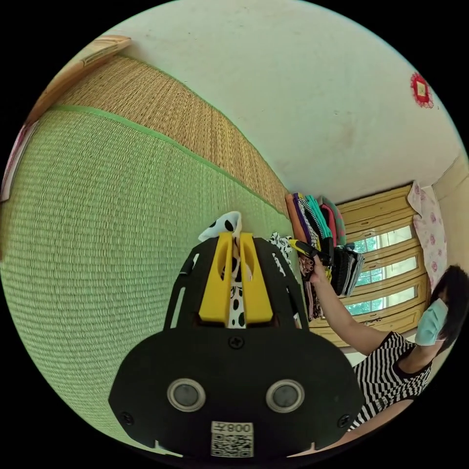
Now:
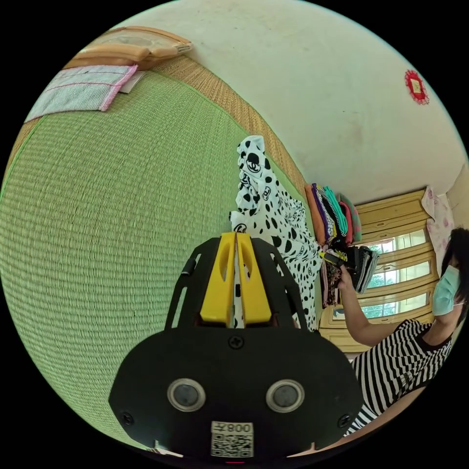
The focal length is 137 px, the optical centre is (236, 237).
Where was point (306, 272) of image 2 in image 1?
hidden
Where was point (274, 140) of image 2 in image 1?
[248, 149]
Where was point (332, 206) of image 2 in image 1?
[316, 219]
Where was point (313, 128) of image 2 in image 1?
[296, 132]
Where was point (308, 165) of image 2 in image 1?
[288, 172]
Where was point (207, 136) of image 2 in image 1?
[126, 211]
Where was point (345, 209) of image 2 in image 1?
[328, 214]
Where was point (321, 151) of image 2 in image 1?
[304, 157]
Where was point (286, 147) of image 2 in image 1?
[262, 155]
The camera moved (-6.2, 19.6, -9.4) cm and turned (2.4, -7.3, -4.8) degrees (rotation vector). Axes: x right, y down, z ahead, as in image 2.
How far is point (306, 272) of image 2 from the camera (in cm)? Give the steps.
Same point in image 1: hidden, so can't triangulate
Depth ≈ 59.5 cm
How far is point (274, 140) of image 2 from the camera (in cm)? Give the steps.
Same point in image 1: (248, 149)
Lens distortion: too large to triangulate
Depth ≈ 65.8 cm
